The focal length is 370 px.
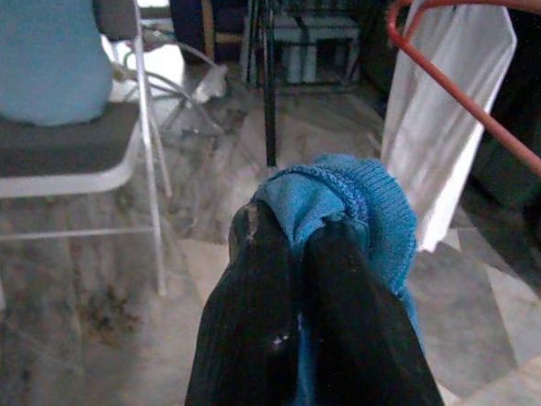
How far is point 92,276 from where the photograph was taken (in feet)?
3.17

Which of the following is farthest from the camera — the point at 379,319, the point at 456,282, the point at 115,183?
the point at 456,282

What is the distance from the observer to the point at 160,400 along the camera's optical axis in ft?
2.55

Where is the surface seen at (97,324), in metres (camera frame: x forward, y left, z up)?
(0.874, 0.415, -0.292)

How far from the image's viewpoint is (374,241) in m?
0.09

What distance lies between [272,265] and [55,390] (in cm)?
93.2

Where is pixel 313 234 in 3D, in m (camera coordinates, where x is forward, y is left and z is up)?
(0.079, -0.009, -0.007)

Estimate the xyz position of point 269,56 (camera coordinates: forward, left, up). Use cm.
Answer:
(115.0, 0.5, 45.6)

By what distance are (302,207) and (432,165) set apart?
828 mm

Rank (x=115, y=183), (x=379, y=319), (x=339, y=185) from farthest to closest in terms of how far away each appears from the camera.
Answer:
(x=115, y=183), (x=339, y=185), (x=379, y=319)

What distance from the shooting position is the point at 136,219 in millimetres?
1133

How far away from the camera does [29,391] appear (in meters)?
0.78

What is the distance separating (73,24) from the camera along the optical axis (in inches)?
29.20

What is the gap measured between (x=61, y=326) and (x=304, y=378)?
973 millimetres

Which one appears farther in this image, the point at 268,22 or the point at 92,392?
the point at 268,22

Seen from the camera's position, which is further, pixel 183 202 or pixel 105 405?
pixel 183 202

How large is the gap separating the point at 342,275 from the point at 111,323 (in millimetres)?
945

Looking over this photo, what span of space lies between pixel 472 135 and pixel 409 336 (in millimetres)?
774

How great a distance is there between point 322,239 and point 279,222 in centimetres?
1.2

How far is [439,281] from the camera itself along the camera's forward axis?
40.89 inches

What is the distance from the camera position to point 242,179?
1.32 metres

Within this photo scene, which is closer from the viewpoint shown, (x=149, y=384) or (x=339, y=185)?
(x=339, y=185)

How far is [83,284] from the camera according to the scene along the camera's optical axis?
3.108ft
